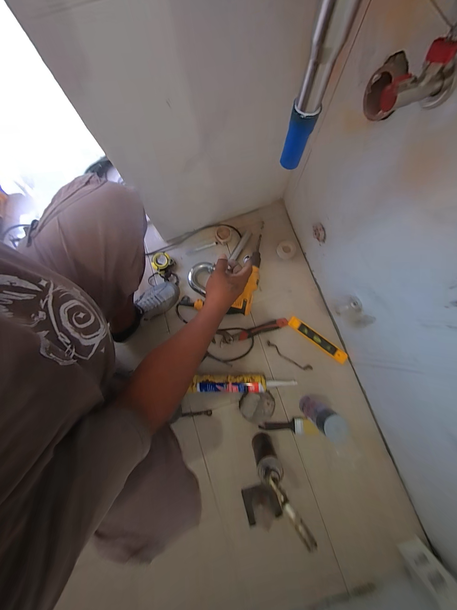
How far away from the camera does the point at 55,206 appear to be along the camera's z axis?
0.412 m

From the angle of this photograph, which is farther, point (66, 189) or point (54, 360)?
point (66, 189)

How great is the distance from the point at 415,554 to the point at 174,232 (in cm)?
127.2

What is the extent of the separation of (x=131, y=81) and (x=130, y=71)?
12 millimetres

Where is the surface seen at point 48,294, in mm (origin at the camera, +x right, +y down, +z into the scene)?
(-238, -13, 287)

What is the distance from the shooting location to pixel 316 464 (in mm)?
793

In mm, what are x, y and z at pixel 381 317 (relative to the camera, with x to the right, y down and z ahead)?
(380, 31, 541)

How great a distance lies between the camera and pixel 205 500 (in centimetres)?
75.2

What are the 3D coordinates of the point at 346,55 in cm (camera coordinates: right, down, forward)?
(21.2, -44.8, 39.0)

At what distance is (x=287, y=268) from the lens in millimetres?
828

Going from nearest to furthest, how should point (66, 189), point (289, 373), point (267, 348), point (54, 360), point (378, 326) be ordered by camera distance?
point (54, 360) < point (66, 189) < point (378, 326) < point (289, 373) < point (267, 348)

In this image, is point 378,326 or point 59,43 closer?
point 59,43

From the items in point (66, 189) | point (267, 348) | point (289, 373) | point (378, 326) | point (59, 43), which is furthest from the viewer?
point (267, 348)

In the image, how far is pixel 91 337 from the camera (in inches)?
13.16

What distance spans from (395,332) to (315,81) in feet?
1.669

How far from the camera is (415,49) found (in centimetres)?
30.3

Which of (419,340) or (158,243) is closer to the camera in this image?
(419,340)

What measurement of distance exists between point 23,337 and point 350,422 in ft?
2.366

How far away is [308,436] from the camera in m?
0.935

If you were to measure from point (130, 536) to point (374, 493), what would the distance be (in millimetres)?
816

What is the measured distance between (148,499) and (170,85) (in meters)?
0.699

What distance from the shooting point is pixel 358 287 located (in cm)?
57.9

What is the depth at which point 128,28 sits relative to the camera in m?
0.305
